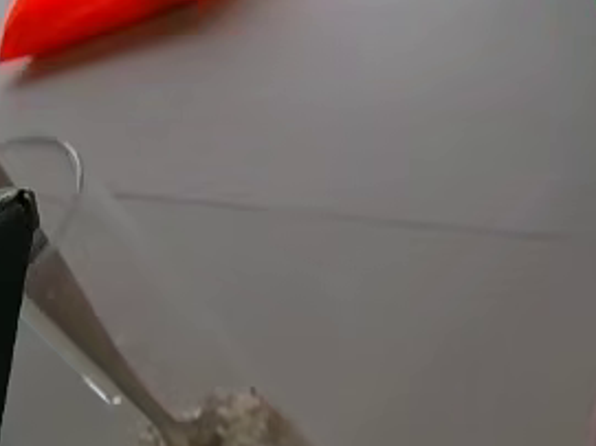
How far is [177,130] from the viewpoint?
41.9 cm

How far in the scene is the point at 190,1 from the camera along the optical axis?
49.8cm

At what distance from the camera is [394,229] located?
304mm

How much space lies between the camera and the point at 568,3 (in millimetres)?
353

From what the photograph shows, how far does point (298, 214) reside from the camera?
1.092ft

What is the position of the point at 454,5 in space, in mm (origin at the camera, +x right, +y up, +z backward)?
(69, 96, -385)

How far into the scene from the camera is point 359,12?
417 millimetres

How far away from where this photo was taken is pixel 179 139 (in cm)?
41.1

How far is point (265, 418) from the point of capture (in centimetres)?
25.8

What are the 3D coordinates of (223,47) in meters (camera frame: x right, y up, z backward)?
(-0.039, 0.092, -0.455)

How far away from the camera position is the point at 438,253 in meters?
0.287
